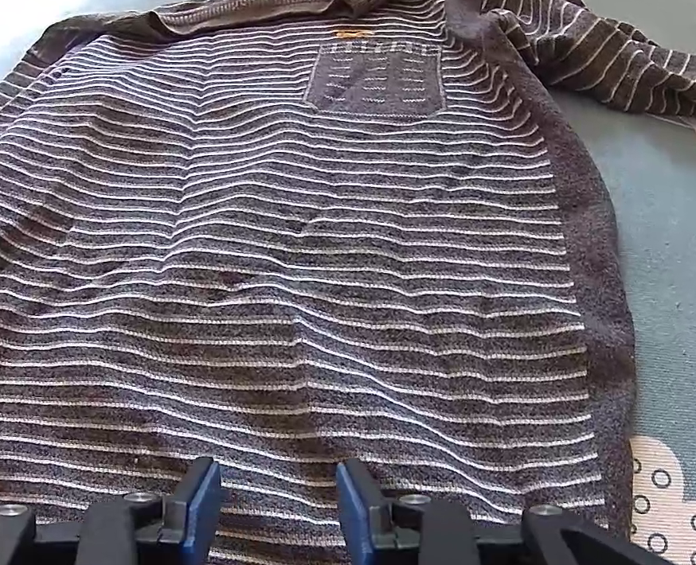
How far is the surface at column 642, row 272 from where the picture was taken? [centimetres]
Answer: It's roughly 27.5 cm from the lens.
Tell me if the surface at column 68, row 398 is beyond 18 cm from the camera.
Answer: yes
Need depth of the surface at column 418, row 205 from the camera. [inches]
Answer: I'd estimate 11.9 in.
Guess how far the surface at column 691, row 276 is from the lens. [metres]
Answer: 0.272 m, roughly.
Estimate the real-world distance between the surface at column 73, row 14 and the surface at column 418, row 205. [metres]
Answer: Straight line: 0.478 m.
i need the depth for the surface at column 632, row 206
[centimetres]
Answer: Approximately 30.5 cm.
